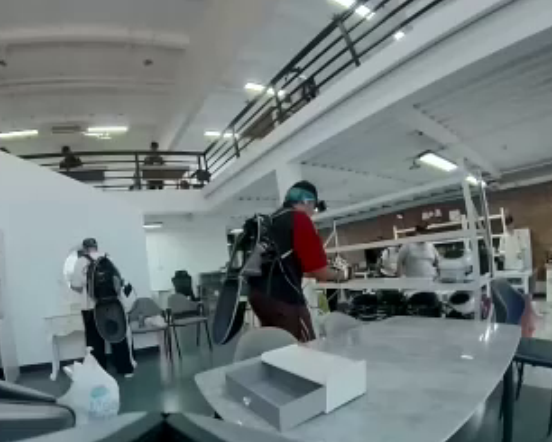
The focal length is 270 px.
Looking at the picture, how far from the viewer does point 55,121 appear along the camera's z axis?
14.906 feet

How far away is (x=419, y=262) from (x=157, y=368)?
3594 mm

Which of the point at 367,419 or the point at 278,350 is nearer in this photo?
the point at 367,419

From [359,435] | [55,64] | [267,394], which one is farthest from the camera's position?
[55,64]

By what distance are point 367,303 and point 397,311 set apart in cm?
44.2

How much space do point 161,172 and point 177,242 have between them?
154.0cm

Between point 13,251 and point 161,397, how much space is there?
100.21 inches

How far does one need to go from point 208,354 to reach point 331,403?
3.189m

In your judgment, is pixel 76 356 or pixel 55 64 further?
pixel 55 64

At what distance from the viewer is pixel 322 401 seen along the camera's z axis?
0.536 meters

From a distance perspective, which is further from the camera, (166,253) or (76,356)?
(166,253)

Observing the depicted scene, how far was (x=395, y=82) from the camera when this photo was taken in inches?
103.40

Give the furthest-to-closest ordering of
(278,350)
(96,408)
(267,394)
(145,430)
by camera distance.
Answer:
(278,350), (267,394), (96,408), (145,430)

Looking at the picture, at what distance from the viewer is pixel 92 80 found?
452.4cm

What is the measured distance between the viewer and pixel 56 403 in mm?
97

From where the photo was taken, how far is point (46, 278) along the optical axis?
2448 millimetres

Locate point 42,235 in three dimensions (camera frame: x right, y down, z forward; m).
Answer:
(-2.803, 0.048, 2.544)

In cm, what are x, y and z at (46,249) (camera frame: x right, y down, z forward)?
(-275.1, 23.7, 253.2)

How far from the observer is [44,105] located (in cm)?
437.8

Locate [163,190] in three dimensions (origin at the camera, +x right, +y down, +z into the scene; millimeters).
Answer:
(-2154, -671, 5127)

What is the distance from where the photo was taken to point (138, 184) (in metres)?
4.891

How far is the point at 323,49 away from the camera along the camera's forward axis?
10.859ft

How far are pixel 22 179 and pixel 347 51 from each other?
4250mm
